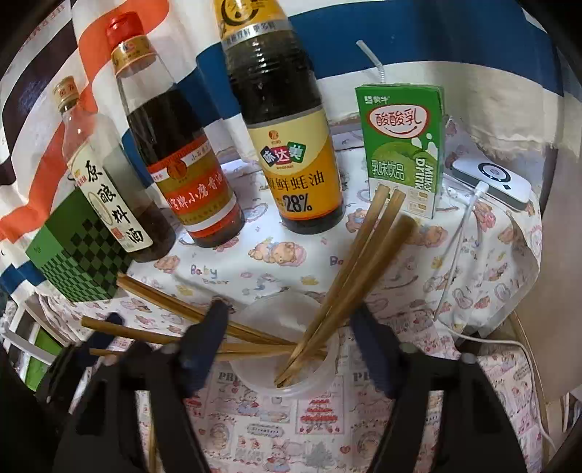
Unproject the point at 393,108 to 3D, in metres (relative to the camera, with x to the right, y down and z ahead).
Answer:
(0.073, -0.097, 0.123)

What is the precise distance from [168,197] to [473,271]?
31.3cm

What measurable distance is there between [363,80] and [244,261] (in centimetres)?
19.0

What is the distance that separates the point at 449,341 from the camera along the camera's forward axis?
193 millimetres

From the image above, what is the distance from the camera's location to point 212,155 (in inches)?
6.91

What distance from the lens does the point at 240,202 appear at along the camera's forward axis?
25.6 centimetres

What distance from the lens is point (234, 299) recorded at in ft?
0.73

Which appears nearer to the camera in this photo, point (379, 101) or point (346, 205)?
point (379, 101)

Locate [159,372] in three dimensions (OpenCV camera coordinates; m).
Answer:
(-0.046, 0.044, 0.059)

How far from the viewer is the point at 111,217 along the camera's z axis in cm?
18.4

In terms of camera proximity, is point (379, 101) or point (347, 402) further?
point (347, 402)

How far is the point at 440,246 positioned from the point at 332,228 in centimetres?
10.4

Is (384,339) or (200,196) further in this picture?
(200,196)

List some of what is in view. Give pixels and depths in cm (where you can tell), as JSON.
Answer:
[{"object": "clear plastic cup", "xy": [251, 368]}, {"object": "chopsticks", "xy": [359, 254]}, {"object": "white power bank", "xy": [490, 181]}, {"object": "green milk carton", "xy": [404, 145], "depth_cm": 13.7}, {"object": "patterned worktop", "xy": [473, 276], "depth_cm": 18.1}, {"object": "striped cloth", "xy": [436, 47]}]

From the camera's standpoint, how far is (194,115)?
15.0 centimetres

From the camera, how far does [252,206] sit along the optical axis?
247 millimetres

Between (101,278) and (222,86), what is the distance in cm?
24.5

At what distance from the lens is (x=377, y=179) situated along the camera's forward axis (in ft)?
0.58
